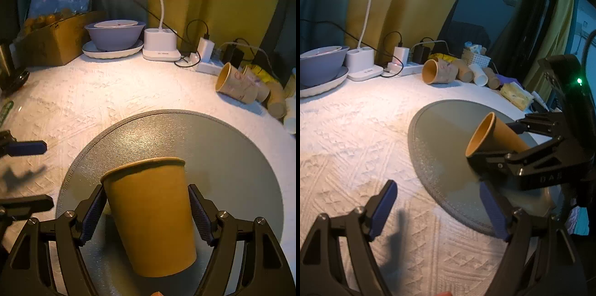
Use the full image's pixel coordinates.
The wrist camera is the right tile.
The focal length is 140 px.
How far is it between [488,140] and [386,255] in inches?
6.18

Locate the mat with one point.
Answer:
[438,141]

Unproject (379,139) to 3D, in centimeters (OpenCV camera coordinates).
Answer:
(-9.2, -1.2, 17.2)

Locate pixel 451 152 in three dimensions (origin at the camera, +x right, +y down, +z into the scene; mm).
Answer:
(4, 7, 197)

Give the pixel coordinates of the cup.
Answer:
(493,139)

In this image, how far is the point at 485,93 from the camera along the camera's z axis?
0.454m

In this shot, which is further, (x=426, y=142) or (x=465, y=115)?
(x=465, y=115)

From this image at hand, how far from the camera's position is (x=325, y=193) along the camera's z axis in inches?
3.76

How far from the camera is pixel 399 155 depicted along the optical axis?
0.547 ft

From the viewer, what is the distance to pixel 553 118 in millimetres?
150

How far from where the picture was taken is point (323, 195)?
0.092 m

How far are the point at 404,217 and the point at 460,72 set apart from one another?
47.4 cm

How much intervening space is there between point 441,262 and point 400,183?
0.310 ft

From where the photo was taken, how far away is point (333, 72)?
19.9 cm

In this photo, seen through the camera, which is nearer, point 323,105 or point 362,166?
point 362,166

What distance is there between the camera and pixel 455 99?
1.090ft

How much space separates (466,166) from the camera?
0.620 feet

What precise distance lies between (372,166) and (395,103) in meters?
0.150

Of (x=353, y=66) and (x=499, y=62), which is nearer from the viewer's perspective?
(x=353, y=66)
